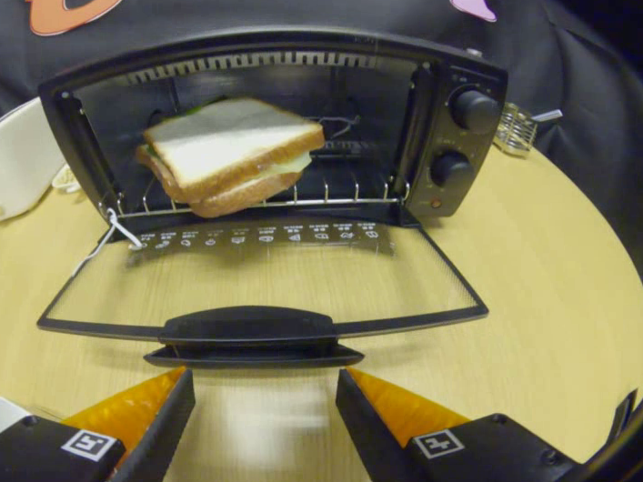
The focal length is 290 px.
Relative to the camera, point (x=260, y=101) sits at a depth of 226 mm.
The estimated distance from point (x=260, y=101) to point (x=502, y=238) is 290 mm.
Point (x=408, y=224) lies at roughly 261 mm from the camera.
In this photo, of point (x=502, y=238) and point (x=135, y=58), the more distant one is point (x=502, y=238).
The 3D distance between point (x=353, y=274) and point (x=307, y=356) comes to 93 mm.
